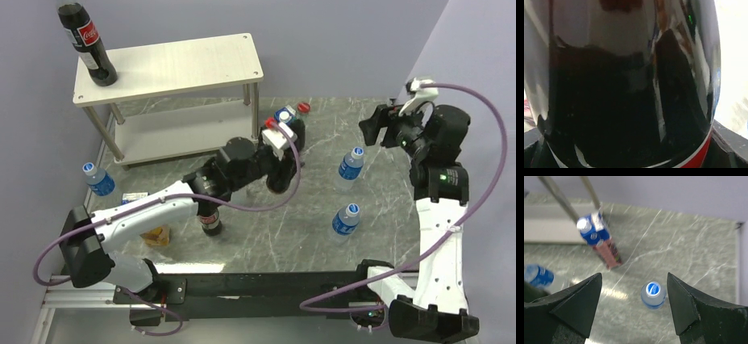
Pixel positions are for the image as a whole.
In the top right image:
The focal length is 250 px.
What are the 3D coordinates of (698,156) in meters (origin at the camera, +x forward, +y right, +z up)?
(0.085, 0.022, -0.026)

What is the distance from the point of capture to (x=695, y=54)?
0.217 ft

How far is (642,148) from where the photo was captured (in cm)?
6.9

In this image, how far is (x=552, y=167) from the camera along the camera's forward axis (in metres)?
0.098

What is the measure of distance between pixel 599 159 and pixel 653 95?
0.025 m

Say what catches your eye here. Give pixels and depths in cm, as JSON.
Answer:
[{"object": "cola bottle", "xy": [625, 87], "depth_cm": 6.2}]

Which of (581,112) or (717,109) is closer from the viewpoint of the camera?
(581,112)

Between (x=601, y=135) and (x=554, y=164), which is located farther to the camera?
(x=554, y=164)

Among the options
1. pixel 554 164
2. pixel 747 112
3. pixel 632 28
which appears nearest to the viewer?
pixel 632 28

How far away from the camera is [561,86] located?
0.065m

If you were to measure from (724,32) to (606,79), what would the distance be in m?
0.560

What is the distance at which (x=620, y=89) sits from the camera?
0.062 metres

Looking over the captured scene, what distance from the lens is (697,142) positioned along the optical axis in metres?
0.080

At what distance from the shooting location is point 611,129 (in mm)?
66

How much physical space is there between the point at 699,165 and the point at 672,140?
0.092 feet

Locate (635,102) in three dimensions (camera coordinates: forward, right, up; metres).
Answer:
(0.064, 0.000, -0.005)

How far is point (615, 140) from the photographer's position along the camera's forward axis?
2.66 inches

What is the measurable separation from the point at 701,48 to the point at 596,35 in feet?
0.095
